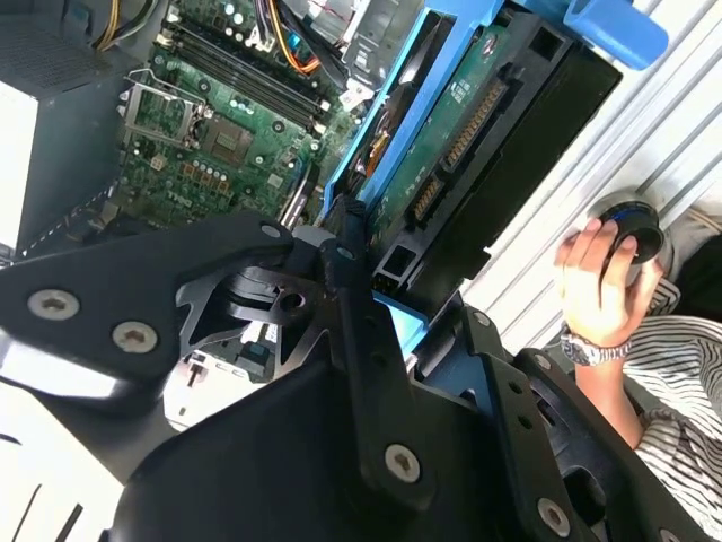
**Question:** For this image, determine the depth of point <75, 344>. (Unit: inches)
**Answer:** 2.4 in, roughly.

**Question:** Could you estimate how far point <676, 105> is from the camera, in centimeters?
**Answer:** Close to 41.6 cm.

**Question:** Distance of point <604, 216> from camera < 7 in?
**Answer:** no

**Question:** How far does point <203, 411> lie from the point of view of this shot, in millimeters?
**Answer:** Roughly 684 mm.

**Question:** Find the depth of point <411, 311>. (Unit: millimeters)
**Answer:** Estimated at 125 mm.

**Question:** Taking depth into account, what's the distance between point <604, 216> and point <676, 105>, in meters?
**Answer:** Looks like 0.117 m.

